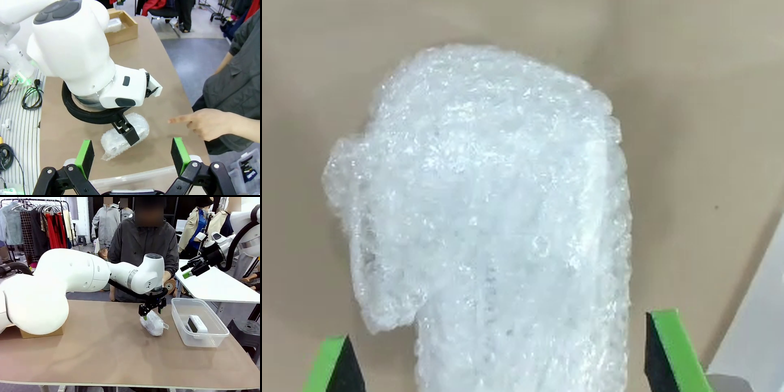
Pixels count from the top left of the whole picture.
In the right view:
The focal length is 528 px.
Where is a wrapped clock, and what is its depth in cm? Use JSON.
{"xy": [490, 251], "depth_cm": 13.8}
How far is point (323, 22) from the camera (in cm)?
18.7
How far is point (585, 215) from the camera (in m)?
0.140
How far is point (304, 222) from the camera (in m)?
0.207
